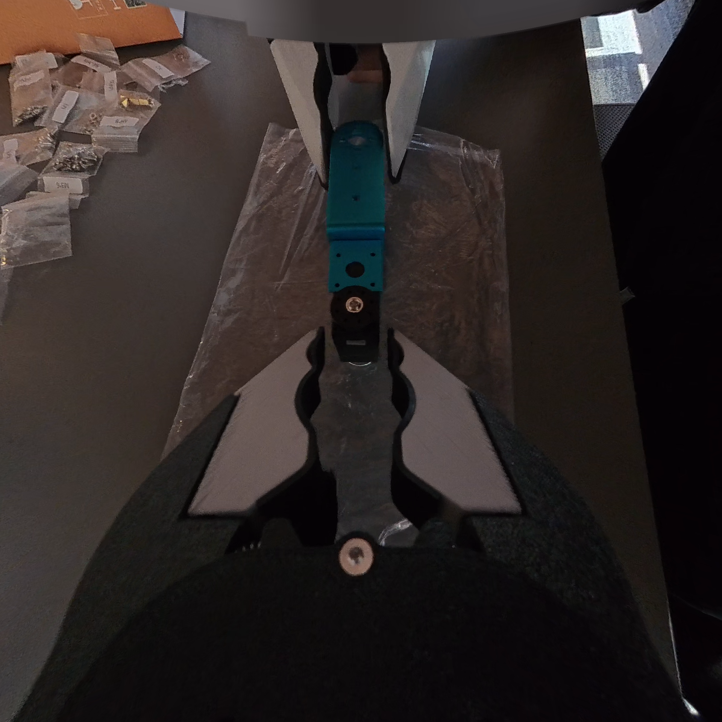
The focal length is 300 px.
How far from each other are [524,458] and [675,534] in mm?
212

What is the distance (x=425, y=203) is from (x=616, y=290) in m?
0.127

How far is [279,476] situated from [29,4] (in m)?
0.427

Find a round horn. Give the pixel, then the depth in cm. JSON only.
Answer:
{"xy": [353, 304], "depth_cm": 12.5}

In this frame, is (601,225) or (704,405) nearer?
(704,405)

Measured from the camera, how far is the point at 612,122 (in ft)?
1.080

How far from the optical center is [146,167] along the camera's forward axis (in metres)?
0.223

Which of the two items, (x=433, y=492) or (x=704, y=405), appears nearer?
(x=433, y=492)

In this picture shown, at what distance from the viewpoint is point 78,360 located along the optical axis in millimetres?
175

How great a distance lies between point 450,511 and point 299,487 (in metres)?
0.033

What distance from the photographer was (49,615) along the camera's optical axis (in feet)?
0.442

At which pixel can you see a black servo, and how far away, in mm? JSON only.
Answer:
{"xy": [355, 343], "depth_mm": 133}

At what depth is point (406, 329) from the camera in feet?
0.570

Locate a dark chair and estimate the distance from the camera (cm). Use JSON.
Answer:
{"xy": [664, 312], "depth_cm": 17.2}

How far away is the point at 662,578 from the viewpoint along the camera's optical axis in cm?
13.2

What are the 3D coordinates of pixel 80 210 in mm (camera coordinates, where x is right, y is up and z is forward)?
(-196, 105, 212)

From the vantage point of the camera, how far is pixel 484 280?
183 mm

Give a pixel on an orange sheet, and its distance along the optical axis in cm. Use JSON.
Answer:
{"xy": [78, 27], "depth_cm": 25.4}

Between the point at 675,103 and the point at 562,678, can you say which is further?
the point at 675,103

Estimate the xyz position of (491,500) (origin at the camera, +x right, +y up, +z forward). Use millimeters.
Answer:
(28, -30, 65)

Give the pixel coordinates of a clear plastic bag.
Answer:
(449, 254)

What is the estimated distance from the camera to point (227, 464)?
0.235ft

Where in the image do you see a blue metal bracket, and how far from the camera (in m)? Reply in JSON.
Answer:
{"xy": [354, 187], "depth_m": 0.136}
